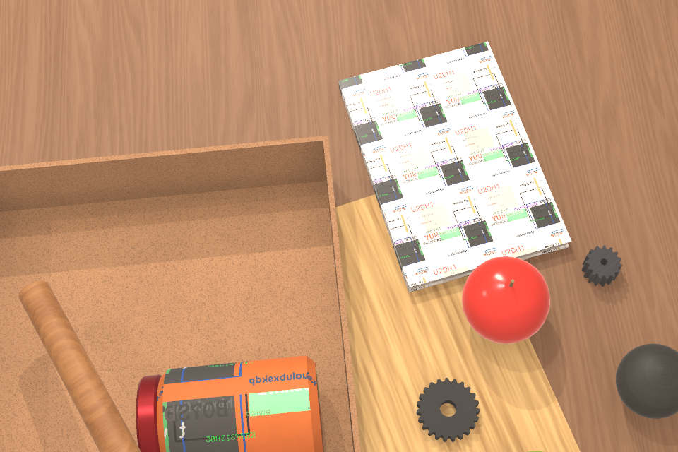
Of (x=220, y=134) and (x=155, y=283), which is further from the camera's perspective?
(x=220, y=134)

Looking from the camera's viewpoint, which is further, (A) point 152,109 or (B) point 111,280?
(A) point 152,109

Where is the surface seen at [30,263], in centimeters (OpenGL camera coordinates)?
(-25.8, -3.2, -87.7)

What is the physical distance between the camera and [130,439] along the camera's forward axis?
2.399 feet

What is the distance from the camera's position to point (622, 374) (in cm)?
79.1

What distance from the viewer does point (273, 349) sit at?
2.763 feet

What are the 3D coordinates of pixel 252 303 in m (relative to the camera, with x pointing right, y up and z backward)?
(-0.071, -0.063, -0.858)

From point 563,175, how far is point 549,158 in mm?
19

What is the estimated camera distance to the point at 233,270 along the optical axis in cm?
87.1

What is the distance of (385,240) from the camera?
882mm

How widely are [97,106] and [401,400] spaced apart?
1.247 feet

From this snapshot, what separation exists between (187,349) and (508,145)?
32.2 centimetres

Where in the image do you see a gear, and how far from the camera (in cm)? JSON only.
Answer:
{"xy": [602, 265], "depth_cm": 85.0}

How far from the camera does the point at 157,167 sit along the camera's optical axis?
2.795ft

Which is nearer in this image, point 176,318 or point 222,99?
point 176,318

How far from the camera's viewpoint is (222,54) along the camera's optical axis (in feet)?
3.156

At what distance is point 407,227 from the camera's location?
2.864 feet

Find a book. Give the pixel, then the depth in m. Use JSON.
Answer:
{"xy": [451, 165], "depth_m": 0.895}

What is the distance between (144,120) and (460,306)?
326 mm
